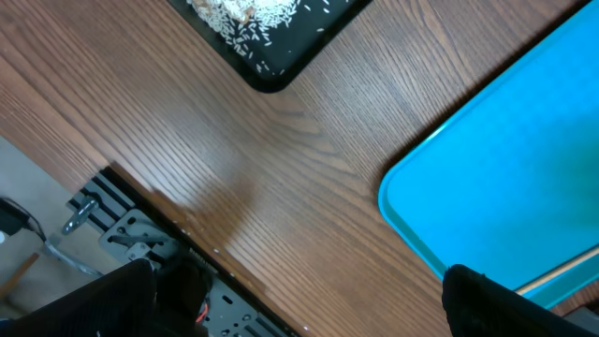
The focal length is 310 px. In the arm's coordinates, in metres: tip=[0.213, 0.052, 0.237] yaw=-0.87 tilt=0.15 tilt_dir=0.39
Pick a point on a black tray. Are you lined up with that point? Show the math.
Black tray: at (298, 40)
Spot straight below the gripper: (290, 128)
Error right in the image ≈ 0.008 m
Error up in the image ≈ 0.090 m
Image right, in the arm's axes = (cos(yaw), sin(yaw)) = (cos(-0.87), sin(-0.87)) = (0.645, -0.764)
Image up, in the arm's axes = (-sin(yaw), cos(yaw)) = (0.764, 0.645)
Move = error right × image right + error up × image up = 0.008 × (0.645, -0.764) + 0.090 × (0.764, 0.645) = (0.074, 0.052) m
Goal = tip + move = (0.213, 0.052) + (0.074, 0.052) = (0.287, 0.104) m
Distance to move = √(0.074² + 0.052²) = 0.090 m
Lined up (within 0.02 m)? 0.090 ≥ 0.02, so no
